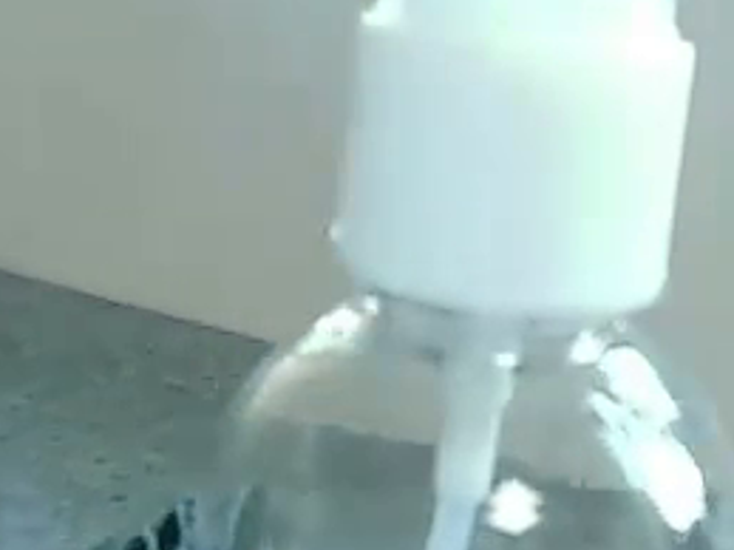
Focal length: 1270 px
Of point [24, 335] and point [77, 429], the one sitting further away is point [24, 335].
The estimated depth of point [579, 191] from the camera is 8.8 cm.
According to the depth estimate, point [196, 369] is 59.7 cm from the camera.
